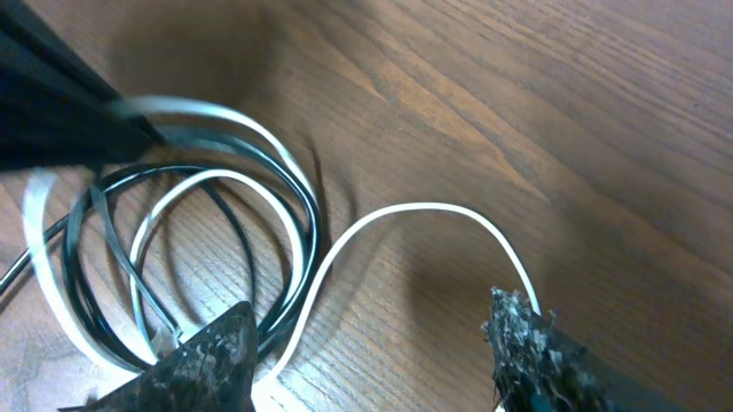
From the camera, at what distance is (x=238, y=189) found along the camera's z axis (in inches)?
7.91

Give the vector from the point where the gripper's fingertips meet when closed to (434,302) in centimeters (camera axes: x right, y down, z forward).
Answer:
(3.5, 1.3, 8.5)

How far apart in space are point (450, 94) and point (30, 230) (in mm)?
244

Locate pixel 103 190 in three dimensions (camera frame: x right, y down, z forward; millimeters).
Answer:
(-144, -8, 205)

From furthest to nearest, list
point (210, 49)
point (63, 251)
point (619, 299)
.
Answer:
point (210, 49)
point (63, 251)
point (619, 299)

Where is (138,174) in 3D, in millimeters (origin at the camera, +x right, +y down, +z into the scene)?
(-126, -17, 207)

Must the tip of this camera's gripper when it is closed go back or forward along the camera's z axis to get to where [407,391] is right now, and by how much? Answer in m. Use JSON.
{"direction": "forward", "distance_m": 0.075}

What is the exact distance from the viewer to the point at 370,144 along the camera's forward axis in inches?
8.02

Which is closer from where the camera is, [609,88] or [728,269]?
[728,269]

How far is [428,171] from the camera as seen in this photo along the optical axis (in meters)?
0.20

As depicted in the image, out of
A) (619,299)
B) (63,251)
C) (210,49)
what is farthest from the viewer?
(210,49)

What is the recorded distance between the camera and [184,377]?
6.6cm

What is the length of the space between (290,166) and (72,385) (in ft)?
0.49

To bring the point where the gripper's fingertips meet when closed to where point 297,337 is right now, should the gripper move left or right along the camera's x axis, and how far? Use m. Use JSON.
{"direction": "left", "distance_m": 0.032}

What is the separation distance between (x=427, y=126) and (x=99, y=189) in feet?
0.61

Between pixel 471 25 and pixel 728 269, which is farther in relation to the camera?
pixel 471 25

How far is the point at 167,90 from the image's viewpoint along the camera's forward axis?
0.22 m

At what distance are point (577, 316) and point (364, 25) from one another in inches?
7.75

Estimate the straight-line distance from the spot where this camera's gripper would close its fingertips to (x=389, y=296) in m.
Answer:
0.09

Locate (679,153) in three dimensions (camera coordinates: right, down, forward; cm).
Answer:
(16.6, -2.7, 19.3)

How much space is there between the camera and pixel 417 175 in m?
0.20

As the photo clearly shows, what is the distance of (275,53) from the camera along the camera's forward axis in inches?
8.78

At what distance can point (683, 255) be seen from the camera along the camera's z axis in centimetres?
17.9

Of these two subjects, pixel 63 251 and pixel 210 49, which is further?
pixel 210 49

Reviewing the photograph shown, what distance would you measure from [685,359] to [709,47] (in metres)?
0.17

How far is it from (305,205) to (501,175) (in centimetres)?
10.4

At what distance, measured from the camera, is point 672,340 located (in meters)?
0.17
